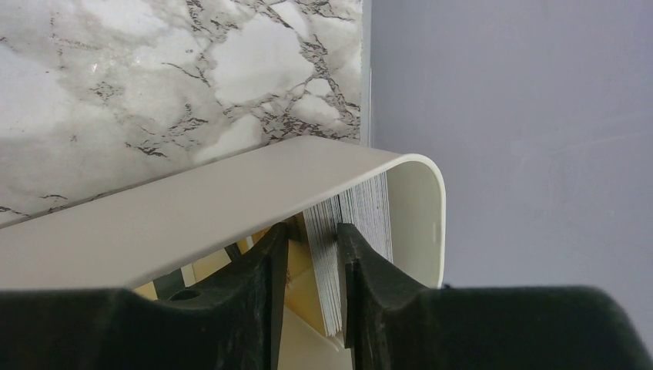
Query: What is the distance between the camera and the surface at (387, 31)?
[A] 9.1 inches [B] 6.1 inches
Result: A
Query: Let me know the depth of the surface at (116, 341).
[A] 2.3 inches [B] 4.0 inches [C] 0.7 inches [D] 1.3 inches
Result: D
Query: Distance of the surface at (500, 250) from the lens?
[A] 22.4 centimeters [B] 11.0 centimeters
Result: A
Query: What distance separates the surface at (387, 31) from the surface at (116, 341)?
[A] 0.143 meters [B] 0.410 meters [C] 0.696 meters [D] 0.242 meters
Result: D
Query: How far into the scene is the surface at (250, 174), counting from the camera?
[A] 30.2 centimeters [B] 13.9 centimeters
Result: B
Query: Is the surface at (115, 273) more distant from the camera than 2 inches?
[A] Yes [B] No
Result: A
